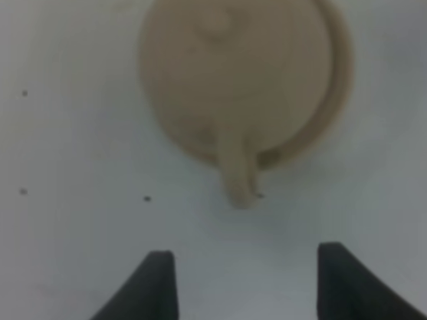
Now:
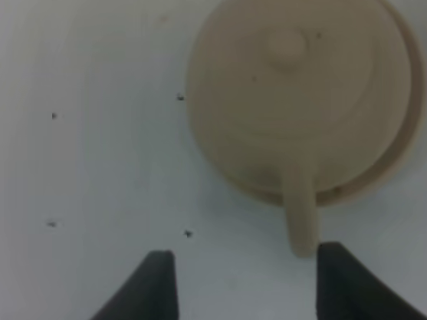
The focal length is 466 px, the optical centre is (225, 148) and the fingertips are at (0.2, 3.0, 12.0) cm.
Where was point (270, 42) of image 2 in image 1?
[206, 19]
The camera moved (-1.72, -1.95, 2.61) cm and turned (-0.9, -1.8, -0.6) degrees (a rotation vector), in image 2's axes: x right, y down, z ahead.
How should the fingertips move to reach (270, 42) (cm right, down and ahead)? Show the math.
Match in image 1: (206, 19)
Lens distortion: small
Without the rotation = (206, 19) rotated by (0.9, 1.8, 0.6) degrees = (222, 11)
Shift in x = 222 - 270 = -48 px
Pixels from centre = 222 - 225 = -3 px
Depth = (focal length · move right - pixels from centre · move ahead) / shift = (466 · (-1.72) - (-3) · 2.61) / (-48) = (-801.52 - (-7.83)) / (-48) = -793.69 / (-48) = 16.5 cm
Right of the camera = (x - centre x) · depth / focal length = (270 - 225) · 16.5 / 466 = 1.6 cm
Down from the camera = (y - centre y) · depth / focal length = (42 - 148) · 16.5 / 466 = -3.8 cm
From the fingertips = (right, down, depth) - fingertips = (1.6, -3.8, 16.5) - (0.2, 3.0, 12.0) = (1.4, -6.8, 4.5) cm
Is that point where the fingertips would close? no
